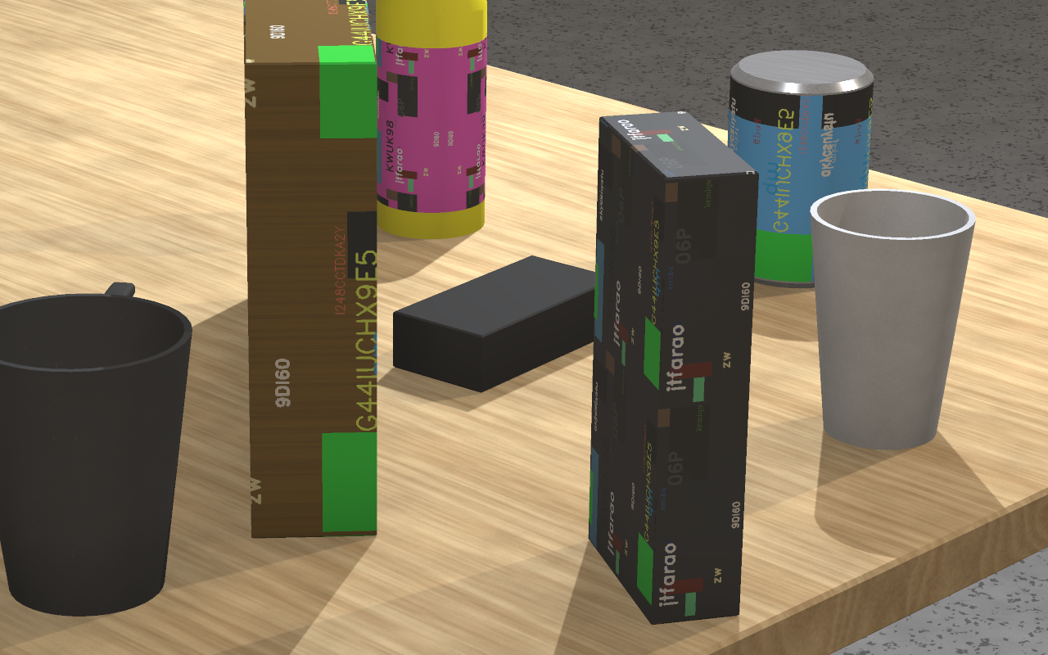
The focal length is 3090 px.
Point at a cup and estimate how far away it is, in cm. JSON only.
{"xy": [887, 310], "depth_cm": 137.1}
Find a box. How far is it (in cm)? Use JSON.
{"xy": [671, 363], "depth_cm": 118.8}
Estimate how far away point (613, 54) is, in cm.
468.8
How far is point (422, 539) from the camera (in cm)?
129.9
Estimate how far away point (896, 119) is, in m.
4.383
